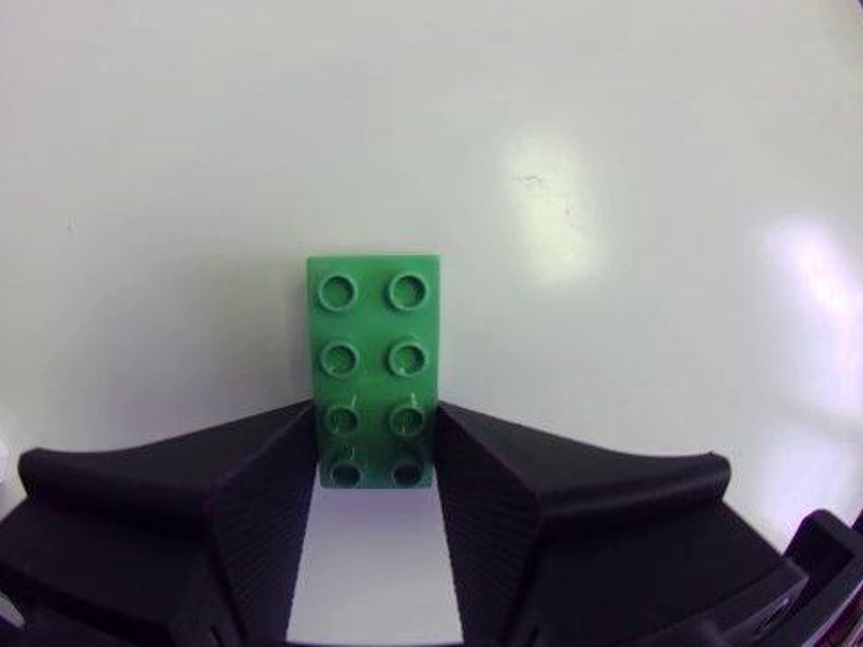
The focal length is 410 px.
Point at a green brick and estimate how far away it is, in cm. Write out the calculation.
Position in the image: (374, 293)
Edge pixels: (311, 372), (435, 372)
Size in the image = 435 - 311 = 124 px
True size ≈ 3.3 cm
Depth = focal length · true size / size in the image = 410 · 3.3 / 124 = 10.9 cm
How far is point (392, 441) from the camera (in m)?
0.11
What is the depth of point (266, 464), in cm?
6.6
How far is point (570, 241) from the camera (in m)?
0.12
